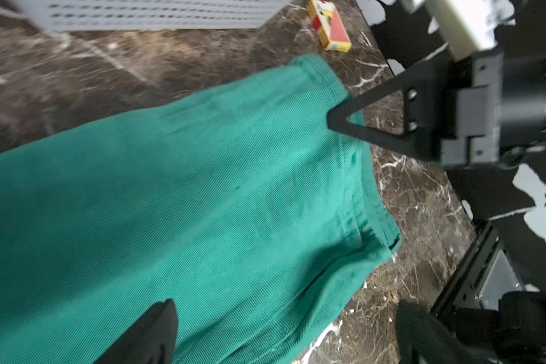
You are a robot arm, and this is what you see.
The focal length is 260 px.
Distance from the claw tips to the basket near (151, 9) is estimated at 0.309 metres.
